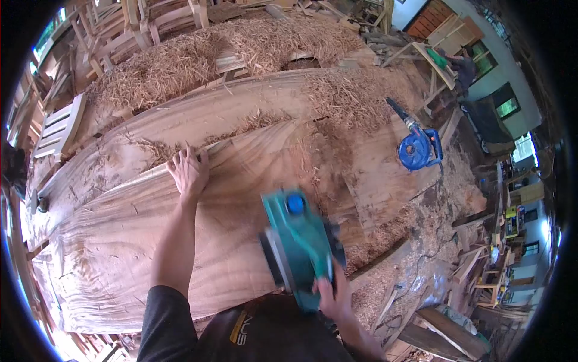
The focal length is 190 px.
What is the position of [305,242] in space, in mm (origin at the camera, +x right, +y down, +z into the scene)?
(38, 109, 330)

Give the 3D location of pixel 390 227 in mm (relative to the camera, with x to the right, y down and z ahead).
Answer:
(1032, 422, 1566)

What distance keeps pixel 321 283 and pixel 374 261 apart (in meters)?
1.24

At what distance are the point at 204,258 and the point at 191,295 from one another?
115 millimetres

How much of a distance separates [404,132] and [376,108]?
17.5cm

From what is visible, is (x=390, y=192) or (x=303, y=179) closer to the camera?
(x=303, y=179)

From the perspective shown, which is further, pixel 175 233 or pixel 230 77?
pixel 230 77

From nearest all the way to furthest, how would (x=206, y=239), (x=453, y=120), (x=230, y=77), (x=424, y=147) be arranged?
1. (x=206, y=239)
2. (x=424, y=147)
3. (x=230, y=77)
4. (x=453, y=120)

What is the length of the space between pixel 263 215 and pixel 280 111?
14.12 inches

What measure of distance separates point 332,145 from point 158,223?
0.59 metres

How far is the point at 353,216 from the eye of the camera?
0.51 meters

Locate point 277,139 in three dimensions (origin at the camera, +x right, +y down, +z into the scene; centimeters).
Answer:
(-2.3, -13.0, 52.9)

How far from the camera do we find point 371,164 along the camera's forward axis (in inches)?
24.79

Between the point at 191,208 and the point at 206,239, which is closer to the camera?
the point at 191,208

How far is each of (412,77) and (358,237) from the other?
3748 mm

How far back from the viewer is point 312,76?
0.68m

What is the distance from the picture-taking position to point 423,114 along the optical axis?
2319 millimetres

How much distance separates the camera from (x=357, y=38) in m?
0.92

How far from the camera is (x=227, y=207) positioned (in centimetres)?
45.4

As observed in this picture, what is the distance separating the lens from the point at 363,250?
1.45 m

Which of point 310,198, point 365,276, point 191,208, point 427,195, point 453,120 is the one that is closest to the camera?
point 191,208

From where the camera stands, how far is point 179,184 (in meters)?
0.41

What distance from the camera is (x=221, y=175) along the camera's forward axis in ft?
1.54
